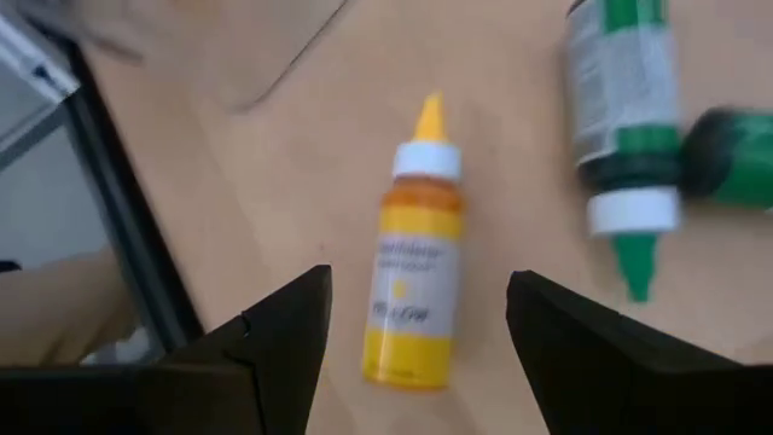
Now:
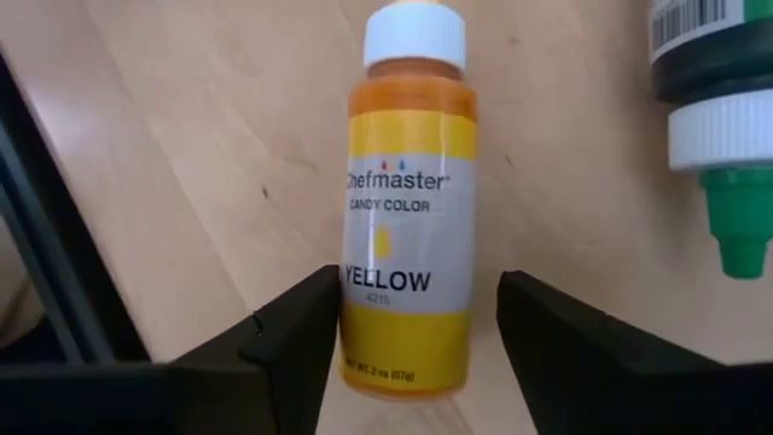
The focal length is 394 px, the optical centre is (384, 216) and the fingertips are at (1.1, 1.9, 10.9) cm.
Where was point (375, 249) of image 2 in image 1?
[393, 293]
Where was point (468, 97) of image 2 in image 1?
[456, 202]
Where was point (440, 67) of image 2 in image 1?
[440, 184]
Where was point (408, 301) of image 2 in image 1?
[413, 327]
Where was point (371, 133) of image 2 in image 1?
[395, 220]
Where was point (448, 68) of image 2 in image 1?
[445, 184]
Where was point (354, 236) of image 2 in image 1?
[380, 284]
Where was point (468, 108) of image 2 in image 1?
[457, 208]
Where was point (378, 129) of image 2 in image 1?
[400, 218]
